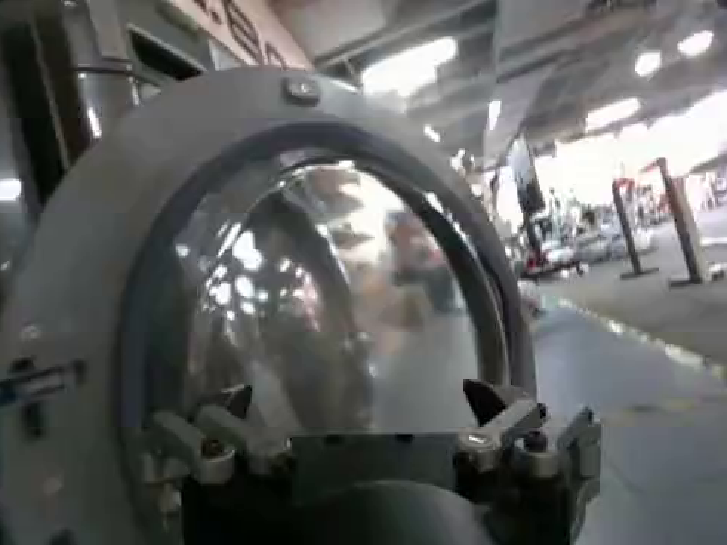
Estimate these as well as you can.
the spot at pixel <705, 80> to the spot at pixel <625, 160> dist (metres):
0.97
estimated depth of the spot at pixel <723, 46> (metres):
4.84
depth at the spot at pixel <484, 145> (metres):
5.90
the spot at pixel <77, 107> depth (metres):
0.42
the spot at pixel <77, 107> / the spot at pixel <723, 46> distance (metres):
6.08
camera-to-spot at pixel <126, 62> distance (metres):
0.46
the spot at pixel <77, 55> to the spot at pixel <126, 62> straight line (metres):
0.04
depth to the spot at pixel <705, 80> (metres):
4.90
